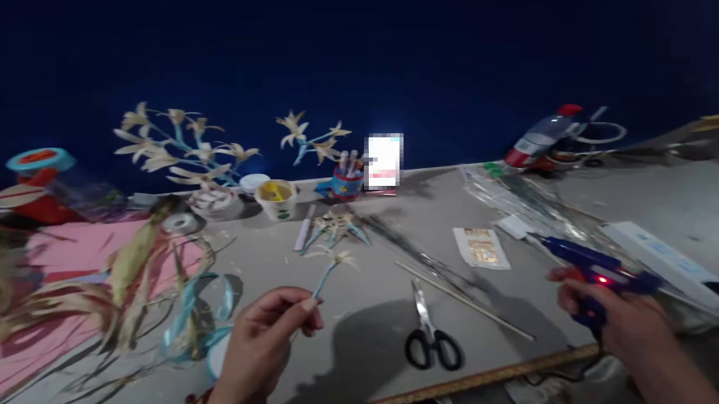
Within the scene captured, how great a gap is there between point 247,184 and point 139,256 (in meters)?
0.237

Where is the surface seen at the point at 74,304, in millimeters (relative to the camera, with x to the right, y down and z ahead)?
(-402, 193, 326)

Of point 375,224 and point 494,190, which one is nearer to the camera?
point 375,224

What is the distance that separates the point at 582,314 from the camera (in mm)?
344

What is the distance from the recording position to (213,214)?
0.452 m

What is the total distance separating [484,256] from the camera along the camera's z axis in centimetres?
49.5

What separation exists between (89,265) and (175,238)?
5.00 inches

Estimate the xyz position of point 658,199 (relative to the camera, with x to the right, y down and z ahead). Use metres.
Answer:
(0.694, -0.012, 0.675)

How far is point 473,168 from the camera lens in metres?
0.681

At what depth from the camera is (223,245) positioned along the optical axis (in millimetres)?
438

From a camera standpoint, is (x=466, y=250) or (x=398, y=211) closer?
(x=466, y=250)

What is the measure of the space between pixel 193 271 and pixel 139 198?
0.245 meters

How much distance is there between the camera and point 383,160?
21.44 inches

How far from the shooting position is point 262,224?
0.486m

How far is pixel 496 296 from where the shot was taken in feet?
1.466

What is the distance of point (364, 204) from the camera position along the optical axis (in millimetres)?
554

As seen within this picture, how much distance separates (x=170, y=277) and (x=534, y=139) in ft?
2.657

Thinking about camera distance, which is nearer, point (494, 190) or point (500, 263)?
point (500, 263)

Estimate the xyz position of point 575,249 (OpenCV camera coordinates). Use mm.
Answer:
(259, 76, 345)

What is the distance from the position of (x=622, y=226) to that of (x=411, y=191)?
0.417 m

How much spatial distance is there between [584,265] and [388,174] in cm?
34.2
